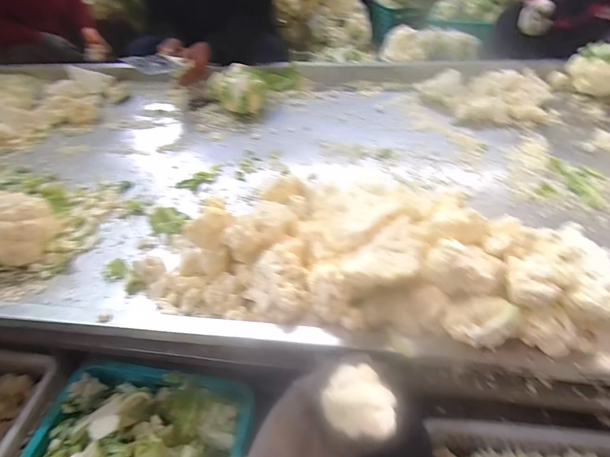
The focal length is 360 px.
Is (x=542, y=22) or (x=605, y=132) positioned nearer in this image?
(x=605, y=132)

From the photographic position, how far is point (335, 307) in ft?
1.697

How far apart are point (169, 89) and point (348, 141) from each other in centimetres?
74.1

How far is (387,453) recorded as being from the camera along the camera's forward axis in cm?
40.9

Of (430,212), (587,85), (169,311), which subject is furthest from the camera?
(587,85)

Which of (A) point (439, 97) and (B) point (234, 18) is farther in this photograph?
(B) point (234, 18)

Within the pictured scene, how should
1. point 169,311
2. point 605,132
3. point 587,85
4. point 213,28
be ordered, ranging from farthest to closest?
point 213,28 > point 587,85 > point 605,132 > point 169,311

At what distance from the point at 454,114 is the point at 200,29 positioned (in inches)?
43.59

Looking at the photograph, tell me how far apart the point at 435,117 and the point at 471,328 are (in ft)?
2.513

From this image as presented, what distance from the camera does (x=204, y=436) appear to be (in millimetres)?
595

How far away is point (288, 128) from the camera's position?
3.548 feet

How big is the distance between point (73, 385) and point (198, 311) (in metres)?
0.279

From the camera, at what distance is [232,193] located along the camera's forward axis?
0.887 meters

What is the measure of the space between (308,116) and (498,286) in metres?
0.809

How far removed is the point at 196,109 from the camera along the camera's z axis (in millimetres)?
1215

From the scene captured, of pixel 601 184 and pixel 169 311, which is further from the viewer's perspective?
pixel 601 184

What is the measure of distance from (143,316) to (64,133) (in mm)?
877

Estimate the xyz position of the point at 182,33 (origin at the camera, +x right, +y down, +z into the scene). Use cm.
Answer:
(-51.0, -81.5, 148.5)

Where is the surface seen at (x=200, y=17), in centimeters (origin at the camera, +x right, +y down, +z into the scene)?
(-43.3, -87.3, 147.3)

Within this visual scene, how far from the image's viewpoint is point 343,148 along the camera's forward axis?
3.199 feet

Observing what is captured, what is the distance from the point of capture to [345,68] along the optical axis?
4.156 ft

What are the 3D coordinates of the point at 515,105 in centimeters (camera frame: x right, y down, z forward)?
(60.8, -35.6, 102.9)

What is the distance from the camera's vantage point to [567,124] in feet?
3.239
